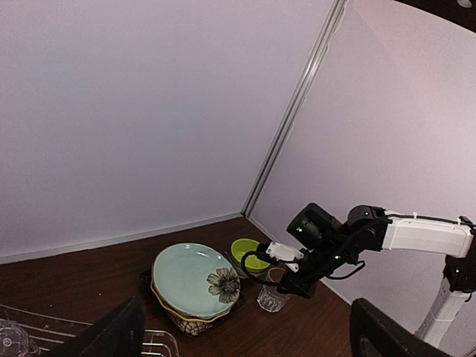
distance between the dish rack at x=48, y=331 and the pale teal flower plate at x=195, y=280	33.1 cm
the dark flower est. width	6.2 cm
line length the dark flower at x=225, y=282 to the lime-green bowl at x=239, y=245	14.5 cm
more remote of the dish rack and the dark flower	the dark flower
